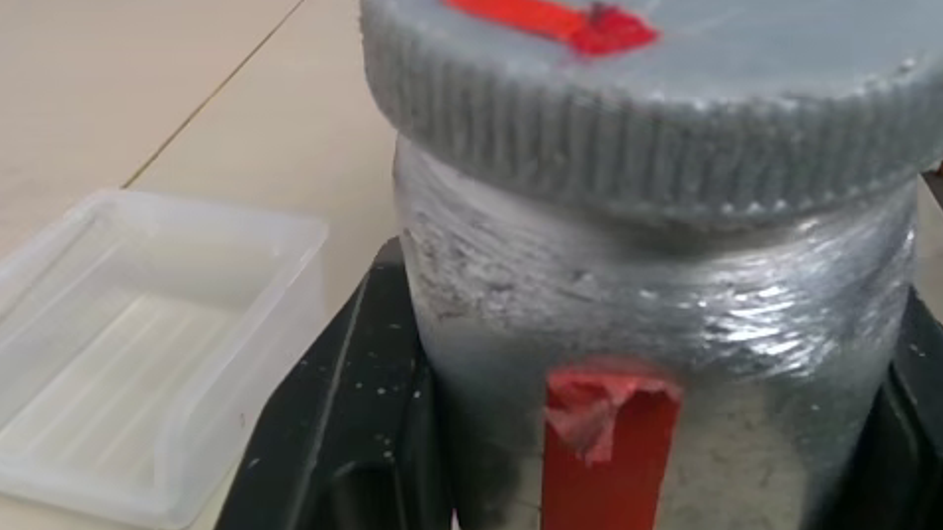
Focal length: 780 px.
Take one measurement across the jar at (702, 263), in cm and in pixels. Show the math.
Real size: about 4.1 cm
Opposite edges: (407, 272), (909, 258)
Size in the image = sqrt((909 - 407)^2 + (272 - 258)^2) = 502 px
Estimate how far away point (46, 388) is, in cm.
25.9
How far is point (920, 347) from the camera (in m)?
0.069
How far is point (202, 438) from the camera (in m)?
0.213
